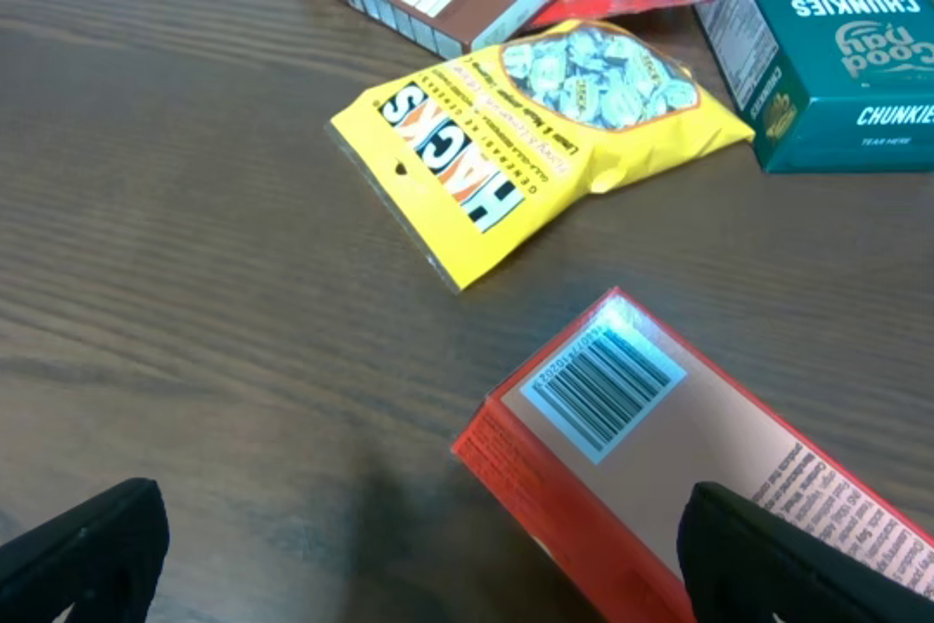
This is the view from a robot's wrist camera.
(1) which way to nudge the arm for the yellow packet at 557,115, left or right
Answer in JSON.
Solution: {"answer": "right"}
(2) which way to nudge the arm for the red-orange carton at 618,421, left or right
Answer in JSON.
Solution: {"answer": "right"}
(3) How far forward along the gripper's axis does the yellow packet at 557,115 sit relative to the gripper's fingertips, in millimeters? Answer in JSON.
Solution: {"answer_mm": 184}
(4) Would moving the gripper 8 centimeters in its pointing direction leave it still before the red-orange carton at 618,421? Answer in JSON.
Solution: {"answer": false}
